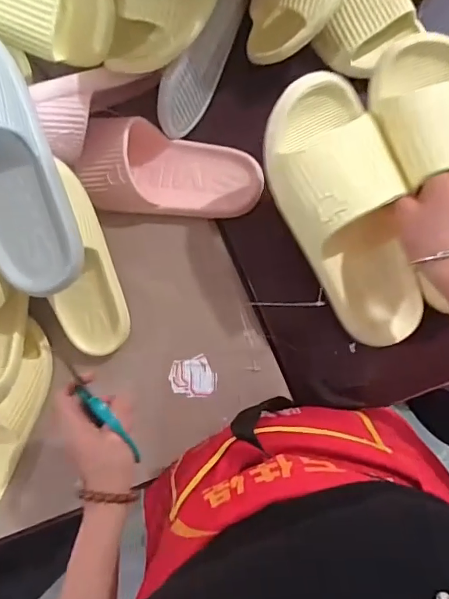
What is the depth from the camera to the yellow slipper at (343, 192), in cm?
44.4
